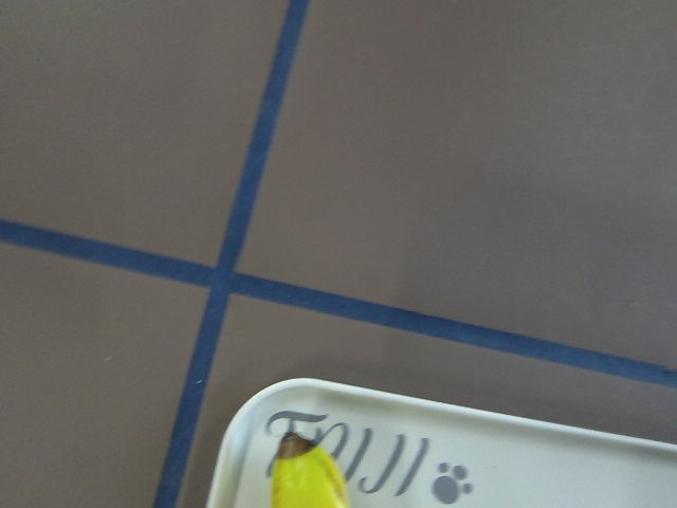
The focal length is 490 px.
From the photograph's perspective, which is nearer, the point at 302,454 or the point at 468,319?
the point at 302,454

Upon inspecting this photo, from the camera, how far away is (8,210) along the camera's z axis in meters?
0.238

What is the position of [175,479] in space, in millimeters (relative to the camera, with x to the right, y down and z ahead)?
(-79, 108, 238)

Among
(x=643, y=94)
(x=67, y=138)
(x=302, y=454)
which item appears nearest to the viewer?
(x=302, y=454)

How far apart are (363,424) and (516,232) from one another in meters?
0.138

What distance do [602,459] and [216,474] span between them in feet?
0.670

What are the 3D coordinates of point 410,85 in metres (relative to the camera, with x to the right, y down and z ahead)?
(0.041, -0.097, 0.279)

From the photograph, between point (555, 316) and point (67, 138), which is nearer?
point (67, 138)

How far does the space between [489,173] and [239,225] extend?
14.4 cm

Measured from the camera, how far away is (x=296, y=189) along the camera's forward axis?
263 millimetres

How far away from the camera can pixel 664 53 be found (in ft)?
1.019

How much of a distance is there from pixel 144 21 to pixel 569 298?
0.914 feet

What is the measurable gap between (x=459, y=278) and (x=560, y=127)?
0.112 metres

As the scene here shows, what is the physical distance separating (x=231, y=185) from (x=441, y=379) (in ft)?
0.501

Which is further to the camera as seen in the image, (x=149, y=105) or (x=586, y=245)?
(x=586, y=245)

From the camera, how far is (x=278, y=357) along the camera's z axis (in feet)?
0.830

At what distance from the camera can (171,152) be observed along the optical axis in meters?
0.254

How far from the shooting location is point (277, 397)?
0.242 meters

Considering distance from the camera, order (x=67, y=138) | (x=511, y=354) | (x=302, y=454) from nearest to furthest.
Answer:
(x=302, y=454), (x=67, y=138), (x=511, y=354)

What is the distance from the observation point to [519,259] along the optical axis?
0.921 feet

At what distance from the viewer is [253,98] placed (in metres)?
0.263

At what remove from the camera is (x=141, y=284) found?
245 mm

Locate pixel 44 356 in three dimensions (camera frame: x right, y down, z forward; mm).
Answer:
(-141, 48, 235)
